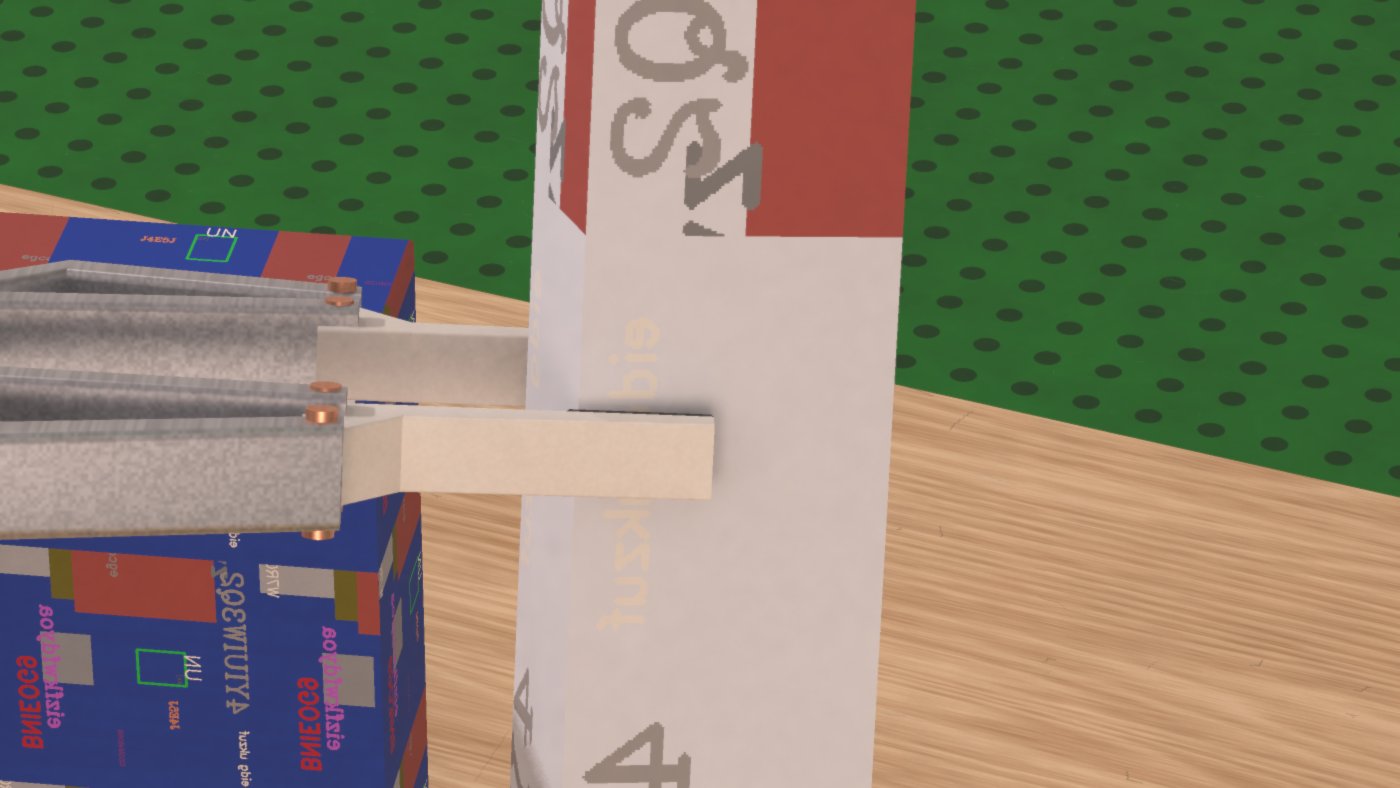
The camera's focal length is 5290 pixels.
3D dist point column 763, row 480 to point column 632, row 487 - 2.3 centimetres.
point column 763, row 480 distance to camera - 76.1 centimetres.
depth at point column 389, row 662 - 93.4 centimetres.
point column 632, row 487 distance to camera - 74.9 centimetres.
